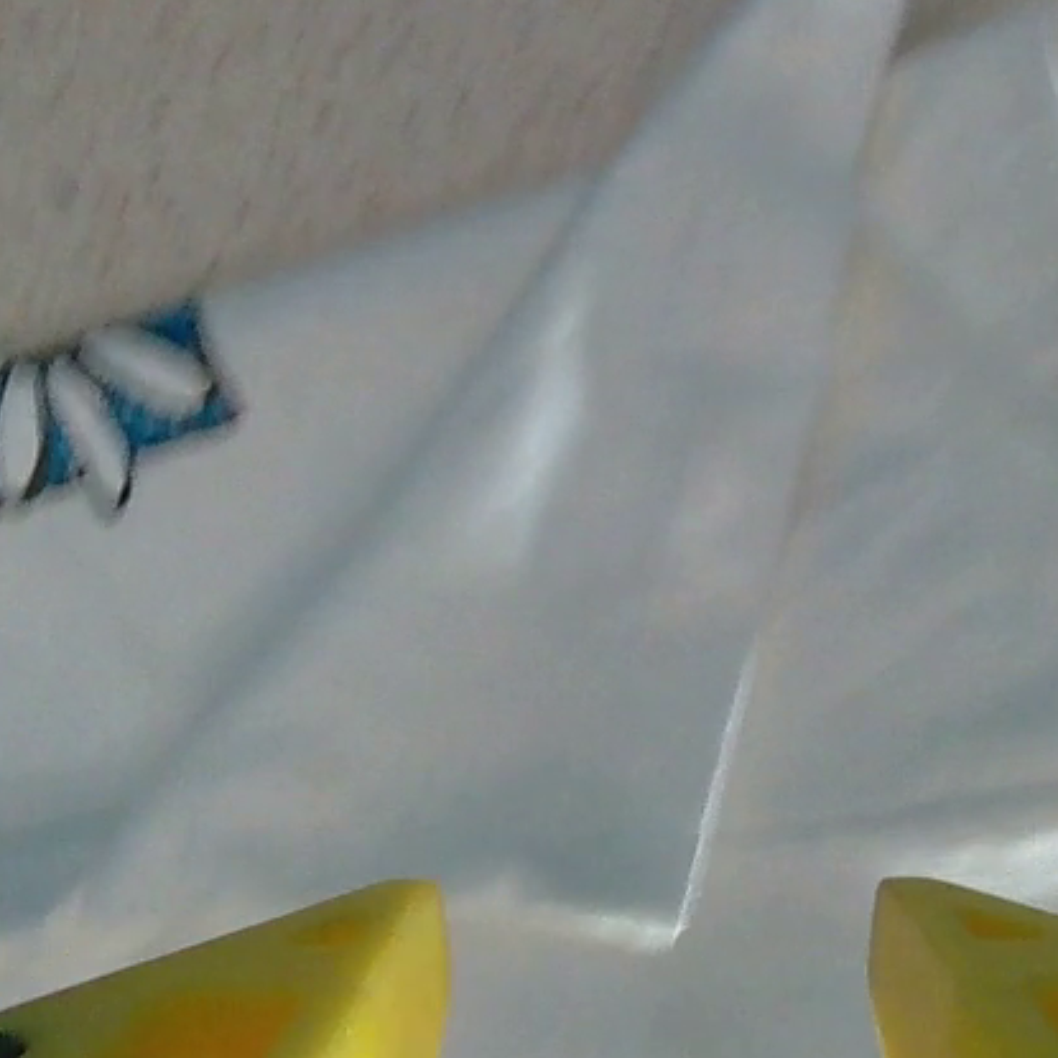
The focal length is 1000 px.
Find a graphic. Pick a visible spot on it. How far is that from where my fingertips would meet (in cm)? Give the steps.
Where the fingertips would meet: pixel (658, 929), depth ≈ 9.3 cm
Graphic: pixel (31, 427), depth ≈ 22.0 cm
Ahead = object depth - fingertip depth = 22.0 - 9.3 = 12.7 cm
Right of the fingertips ≈ -13.7 cm
Down from the fingertips ≈ -6.4 cm
Distance = √(ahead² + right² + down²) = √(12.7² + (-13.7)² + (-6.4)²) = 19.7 cm
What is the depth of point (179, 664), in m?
0.22
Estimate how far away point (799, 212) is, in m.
0.21
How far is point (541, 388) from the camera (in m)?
0.22
